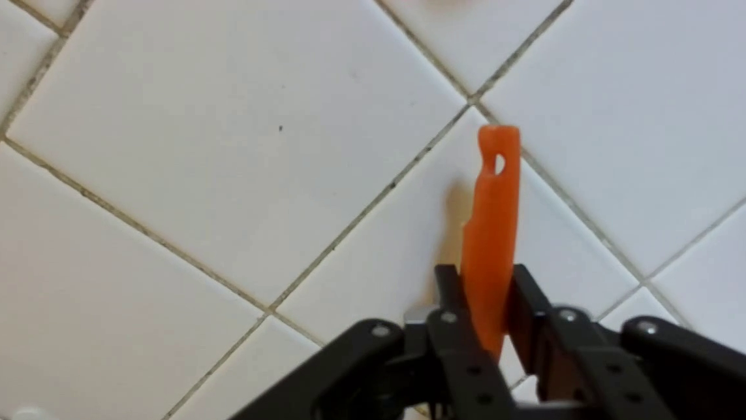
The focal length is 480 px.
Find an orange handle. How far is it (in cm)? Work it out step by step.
Position in the image: (490, 226)
Edge pixels: (463, 239), (514, 244)
Size in pixels = sqrt((514 - 463)**2 + (244 - 239)**2) = 51 px
Actual size ~ 1.7 cm
Depth = focal length * actual size / size in pixels = 480 * 1.7 / 51 = 16.0 cm
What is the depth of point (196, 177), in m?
0.164
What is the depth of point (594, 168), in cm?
17.7
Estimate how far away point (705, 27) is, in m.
0.158
